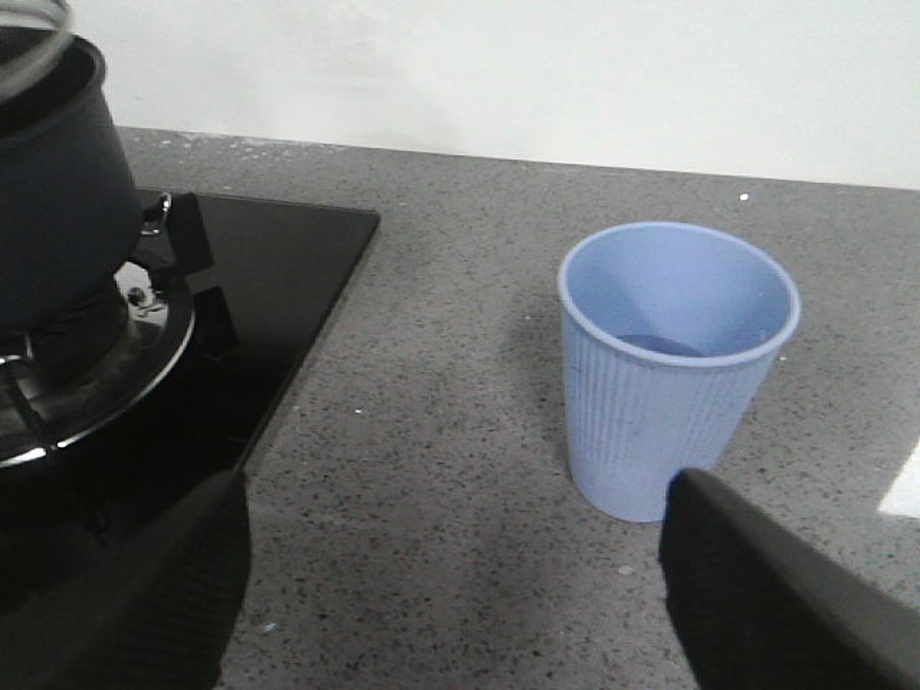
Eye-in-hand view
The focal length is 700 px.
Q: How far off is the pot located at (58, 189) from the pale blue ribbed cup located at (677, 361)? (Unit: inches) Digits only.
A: 9.6
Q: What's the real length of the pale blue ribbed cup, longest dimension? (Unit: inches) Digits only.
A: 4.7
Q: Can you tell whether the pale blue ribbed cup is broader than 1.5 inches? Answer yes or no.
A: Yes.
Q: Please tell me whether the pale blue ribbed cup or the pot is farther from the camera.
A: pot
